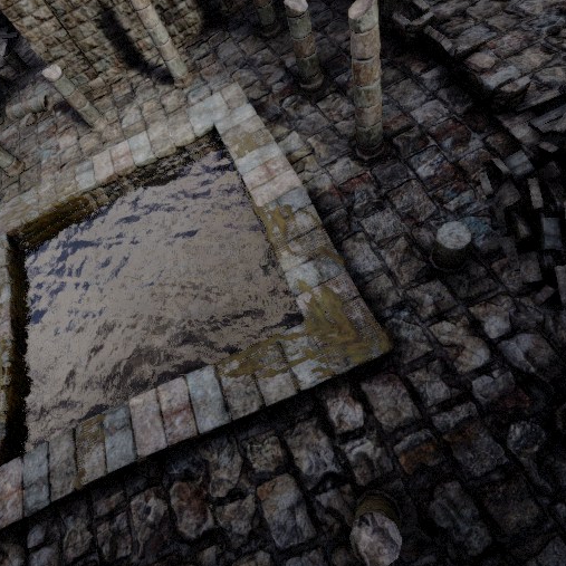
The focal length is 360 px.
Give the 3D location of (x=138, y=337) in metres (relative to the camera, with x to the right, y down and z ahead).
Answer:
(-3.59, 1.36, 8.80)

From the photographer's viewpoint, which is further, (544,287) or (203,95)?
(203,95)

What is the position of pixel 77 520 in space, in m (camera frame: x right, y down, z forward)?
(-4.11, 4.74, 7.01)

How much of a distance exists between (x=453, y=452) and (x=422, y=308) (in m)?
2.57

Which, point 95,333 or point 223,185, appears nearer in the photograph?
point 95,333

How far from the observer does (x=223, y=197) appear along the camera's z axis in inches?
398

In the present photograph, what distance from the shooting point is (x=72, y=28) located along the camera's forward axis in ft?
41.0

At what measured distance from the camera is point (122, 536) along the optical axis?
663 centimetres

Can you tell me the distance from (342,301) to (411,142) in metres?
4.57

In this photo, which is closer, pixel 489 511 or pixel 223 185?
pixel 489 511

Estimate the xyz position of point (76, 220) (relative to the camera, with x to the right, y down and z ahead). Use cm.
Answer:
(-664, -201, 1135)

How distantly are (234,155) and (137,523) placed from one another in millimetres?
8741

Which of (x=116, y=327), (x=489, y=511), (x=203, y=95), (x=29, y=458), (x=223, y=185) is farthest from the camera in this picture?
(x=203, y=95)

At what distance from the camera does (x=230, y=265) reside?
9.01 metres

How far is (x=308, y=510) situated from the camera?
6090 mm

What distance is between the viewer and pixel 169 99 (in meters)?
12.5

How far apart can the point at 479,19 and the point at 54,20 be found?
13.3 meters

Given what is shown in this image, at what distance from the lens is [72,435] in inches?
293

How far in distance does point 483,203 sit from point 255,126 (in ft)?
20.5

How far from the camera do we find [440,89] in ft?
30.5

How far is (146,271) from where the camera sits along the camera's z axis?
9675mm

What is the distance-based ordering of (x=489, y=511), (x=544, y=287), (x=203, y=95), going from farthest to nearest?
(x=203, y=95) → (x=544, y=287) → (x=489, y=511)

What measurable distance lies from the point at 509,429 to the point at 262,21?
1336 centimetres
